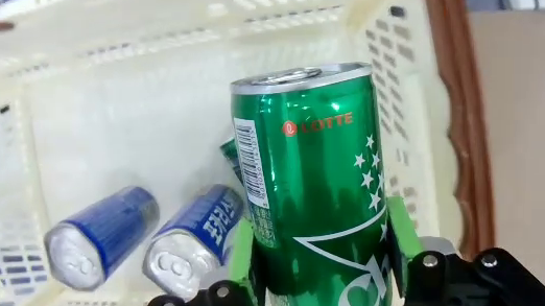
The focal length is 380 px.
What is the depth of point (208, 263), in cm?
21.4
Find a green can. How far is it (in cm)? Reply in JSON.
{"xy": [321, 198], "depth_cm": 10.6}
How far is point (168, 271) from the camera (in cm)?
21.3
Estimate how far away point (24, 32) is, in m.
0.18
